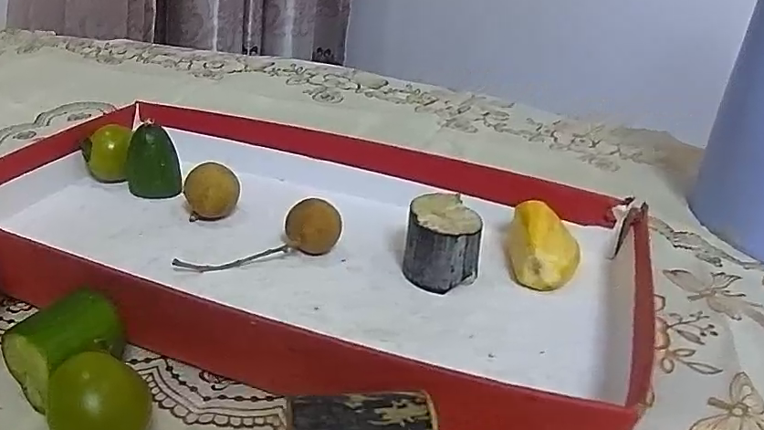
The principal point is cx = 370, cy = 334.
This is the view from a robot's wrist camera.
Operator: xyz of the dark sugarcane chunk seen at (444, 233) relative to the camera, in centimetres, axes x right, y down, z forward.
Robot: (3.8, -2.4, 30.4)
